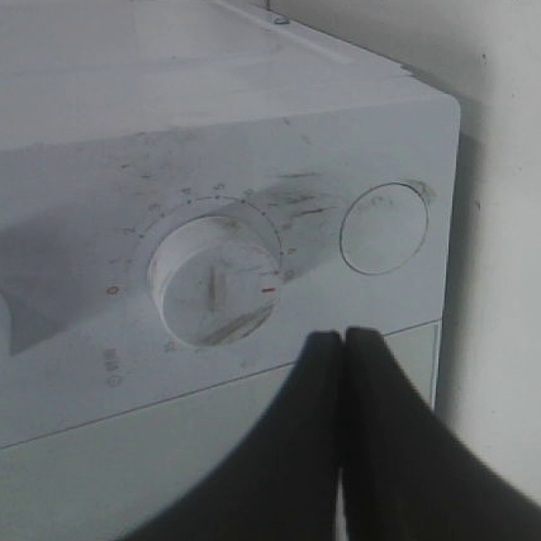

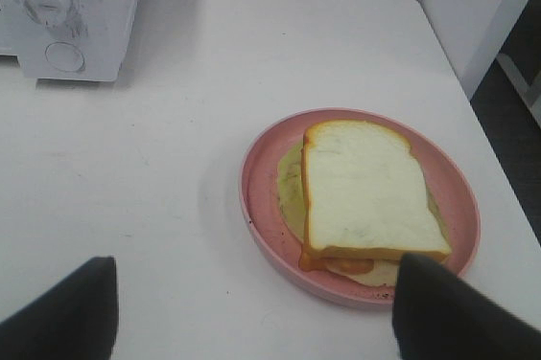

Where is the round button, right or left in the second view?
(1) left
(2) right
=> 1
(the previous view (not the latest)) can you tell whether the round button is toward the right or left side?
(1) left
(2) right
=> 2
